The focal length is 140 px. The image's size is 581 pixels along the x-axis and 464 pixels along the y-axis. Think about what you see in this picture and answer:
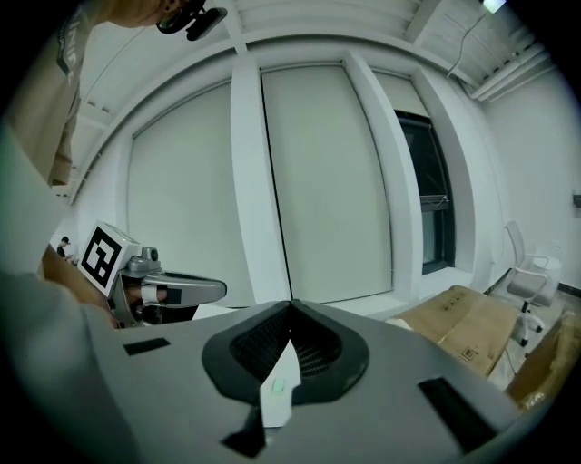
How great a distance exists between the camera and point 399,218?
0.752m

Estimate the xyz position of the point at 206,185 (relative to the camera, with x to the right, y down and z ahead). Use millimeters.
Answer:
(-655, -364, 946)

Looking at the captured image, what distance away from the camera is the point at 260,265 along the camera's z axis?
0.787 metres

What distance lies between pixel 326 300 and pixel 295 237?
527 millimetres

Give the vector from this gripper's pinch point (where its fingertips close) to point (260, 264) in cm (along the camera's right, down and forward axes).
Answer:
(-17.2, 13.8, 68.1)

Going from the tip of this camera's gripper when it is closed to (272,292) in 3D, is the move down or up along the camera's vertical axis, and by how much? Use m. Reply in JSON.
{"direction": "down", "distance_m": 0.318}

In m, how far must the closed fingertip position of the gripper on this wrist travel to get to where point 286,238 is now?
0.826

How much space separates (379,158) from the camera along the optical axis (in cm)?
81.7

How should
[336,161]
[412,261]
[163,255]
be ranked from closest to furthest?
[412,261] → [336,161] → [163,255]

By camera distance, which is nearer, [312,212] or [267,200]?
[267,200]

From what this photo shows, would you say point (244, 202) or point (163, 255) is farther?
point (163, 255)

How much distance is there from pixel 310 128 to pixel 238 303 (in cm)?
146.7

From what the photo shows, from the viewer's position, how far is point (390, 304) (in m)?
0.761

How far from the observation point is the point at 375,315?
0.720 meters

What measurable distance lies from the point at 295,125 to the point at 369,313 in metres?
1.399

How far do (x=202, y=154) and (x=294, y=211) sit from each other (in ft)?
2.946

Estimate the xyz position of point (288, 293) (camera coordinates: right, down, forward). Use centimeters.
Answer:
(-1.5, 40.1, 85.0)

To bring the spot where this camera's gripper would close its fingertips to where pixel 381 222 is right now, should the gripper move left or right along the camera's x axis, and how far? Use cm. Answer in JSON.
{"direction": "right", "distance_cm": 64.9}

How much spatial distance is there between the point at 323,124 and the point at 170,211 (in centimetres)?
145.8

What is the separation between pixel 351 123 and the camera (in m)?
0.821

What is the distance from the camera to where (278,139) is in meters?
0.878

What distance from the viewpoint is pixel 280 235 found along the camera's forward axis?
903mm

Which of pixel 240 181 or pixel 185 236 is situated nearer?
pixel 240 181

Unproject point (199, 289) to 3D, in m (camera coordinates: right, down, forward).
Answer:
(-0.119, 0.075, 0.152)

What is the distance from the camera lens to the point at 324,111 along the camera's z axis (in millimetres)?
829

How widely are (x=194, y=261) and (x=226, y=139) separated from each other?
1.034 metres

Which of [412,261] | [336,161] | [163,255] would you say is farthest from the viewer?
[163,255]
